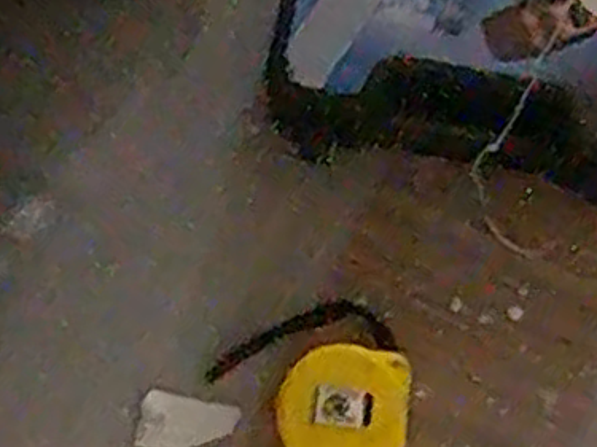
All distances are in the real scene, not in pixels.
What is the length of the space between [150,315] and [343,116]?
0.168 m

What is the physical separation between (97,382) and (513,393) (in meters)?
0.251

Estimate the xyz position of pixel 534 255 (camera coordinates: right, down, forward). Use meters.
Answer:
(0.145, 0.020, 0.603)

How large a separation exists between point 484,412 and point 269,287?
0.501ft

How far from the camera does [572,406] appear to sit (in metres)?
0.589

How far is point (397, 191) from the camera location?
0.610 meters

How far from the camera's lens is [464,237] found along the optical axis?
605mm

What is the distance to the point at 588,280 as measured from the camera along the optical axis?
600 mm

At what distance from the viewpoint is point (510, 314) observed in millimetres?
603

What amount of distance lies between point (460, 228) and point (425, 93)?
0.084 m

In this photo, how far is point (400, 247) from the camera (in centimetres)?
61.1

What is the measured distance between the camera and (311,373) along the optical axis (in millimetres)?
562

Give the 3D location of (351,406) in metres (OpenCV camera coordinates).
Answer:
(0.030, 0.103, 0.552)

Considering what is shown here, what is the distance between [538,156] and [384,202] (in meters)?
0.098

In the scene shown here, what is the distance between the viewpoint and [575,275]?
60.2 centimetres

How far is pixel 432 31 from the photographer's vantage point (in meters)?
0.593

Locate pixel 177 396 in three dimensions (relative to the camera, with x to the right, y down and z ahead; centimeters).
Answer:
(-7.3, 10.5, 59.8)

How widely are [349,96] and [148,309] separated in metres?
0.177
